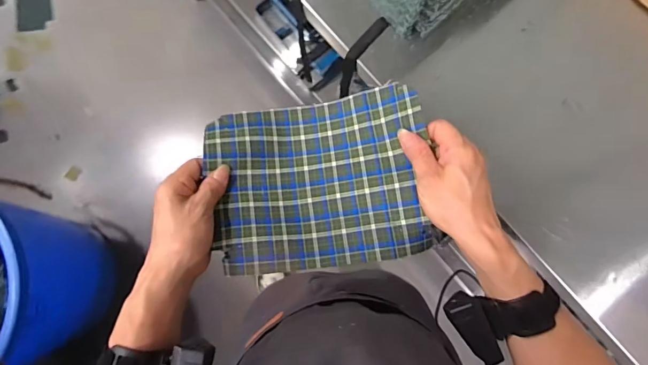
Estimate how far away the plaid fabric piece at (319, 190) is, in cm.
43.8
